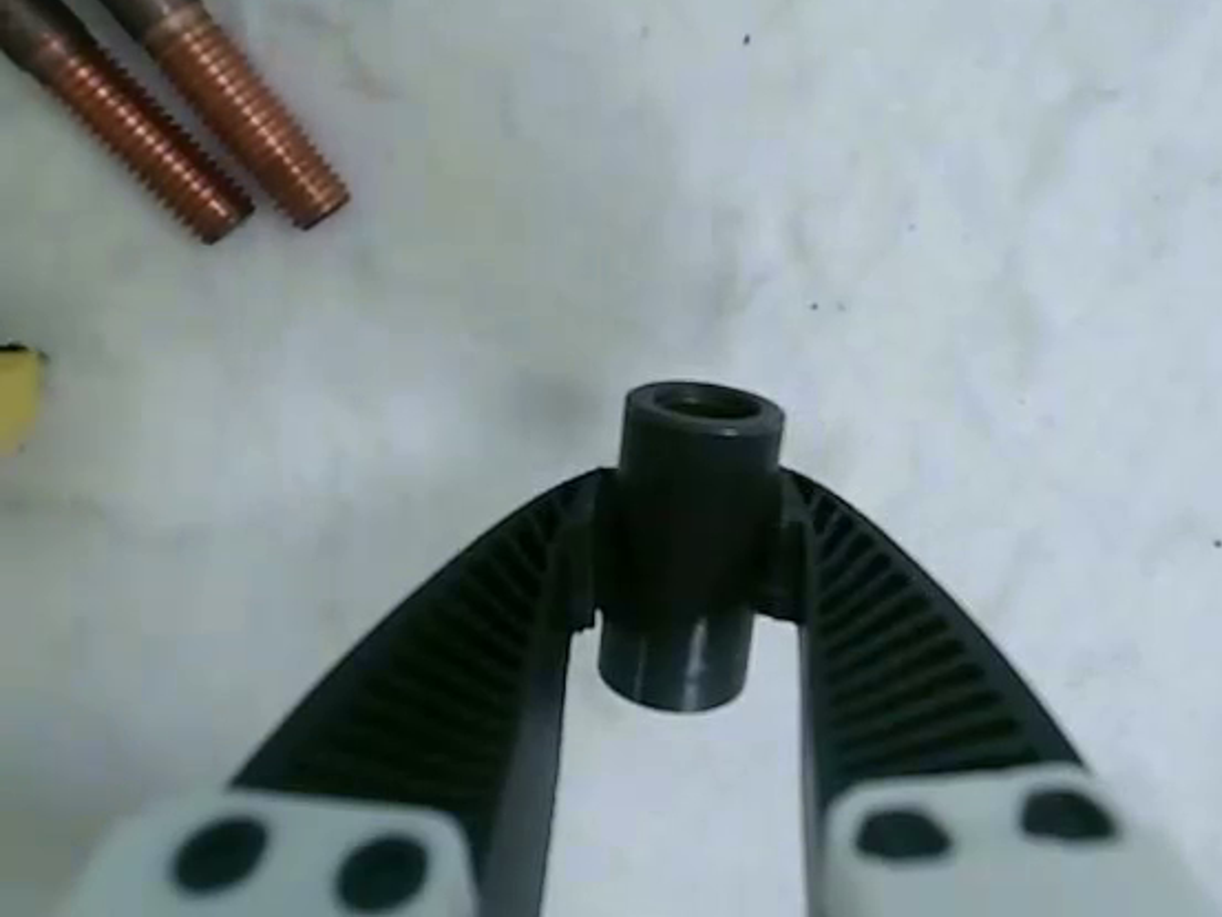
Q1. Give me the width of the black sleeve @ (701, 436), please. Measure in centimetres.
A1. Looks like 2.1 cm.

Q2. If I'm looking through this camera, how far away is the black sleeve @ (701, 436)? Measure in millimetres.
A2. It's about 116 mm away.

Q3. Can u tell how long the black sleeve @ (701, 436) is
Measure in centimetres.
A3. Maybe 4.2 cm.

